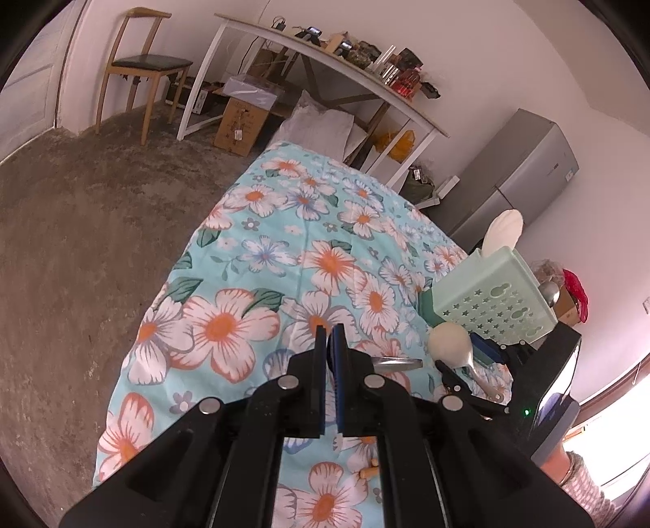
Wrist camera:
Let me know whether the point at (209, 284) is farther from the camera than 9 centimetres.
Yes
I want to know how far the point at (430, 226) is from the camera.
Approx. 45.1 centimetres
Who is nearer to the camera, the point at (455, 106) or the point at (149, 256)?
The point at (149, 256)
Which is the far one, the point at (467, 155) or the point at (425, 98)?
The point at (467, 155)
Guess how far the point at (234, 230) is from the lens.
Approx. 21.4 centimetres
